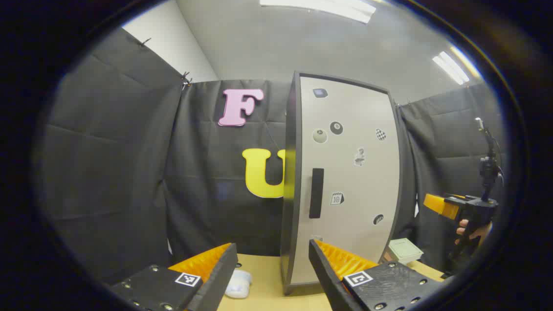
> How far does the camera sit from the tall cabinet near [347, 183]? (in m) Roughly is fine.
0.43
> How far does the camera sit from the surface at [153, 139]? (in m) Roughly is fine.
0.75
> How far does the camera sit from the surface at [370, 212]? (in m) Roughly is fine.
0.42
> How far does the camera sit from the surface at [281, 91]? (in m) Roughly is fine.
1.12
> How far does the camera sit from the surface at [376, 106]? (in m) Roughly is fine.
0.48
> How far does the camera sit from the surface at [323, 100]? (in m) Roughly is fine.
0.48
